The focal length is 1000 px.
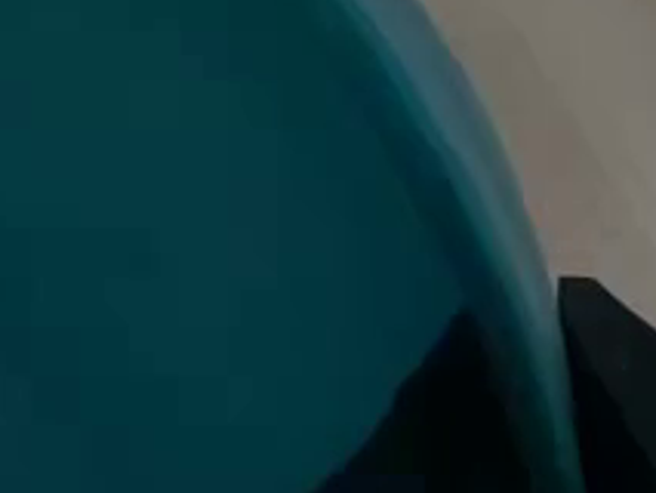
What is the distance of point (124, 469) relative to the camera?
5.19 inches

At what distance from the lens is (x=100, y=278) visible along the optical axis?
0.413 feet

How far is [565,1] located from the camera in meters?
0.22

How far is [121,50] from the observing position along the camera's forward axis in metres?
0.12

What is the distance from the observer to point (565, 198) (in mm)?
223

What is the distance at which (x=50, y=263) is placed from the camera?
5.00 inches

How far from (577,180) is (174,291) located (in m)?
0.12

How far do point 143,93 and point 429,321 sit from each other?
4.2cm

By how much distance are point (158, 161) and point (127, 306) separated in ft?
0.06

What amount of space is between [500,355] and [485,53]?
5.75 inches

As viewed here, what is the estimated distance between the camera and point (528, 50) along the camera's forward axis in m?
0.22

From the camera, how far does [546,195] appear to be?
22.3 centimetres

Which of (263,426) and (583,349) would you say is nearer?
(583,349)

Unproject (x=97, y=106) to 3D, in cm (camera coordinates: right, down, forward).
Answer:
(-2.7, -1.7, 11.9)

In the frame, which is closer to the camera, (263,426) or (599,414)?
(599,414)

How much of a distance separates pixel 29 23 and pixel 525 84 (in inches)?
5.06

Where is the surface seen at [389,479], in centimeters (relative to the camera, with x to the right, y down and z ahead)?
(0.4, 1.5, 6.5)

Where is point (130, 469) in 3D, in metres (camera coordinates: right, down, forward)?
(-0.024, 0.027, 0.132)

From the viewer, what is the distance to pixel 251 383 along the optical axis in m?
0.12
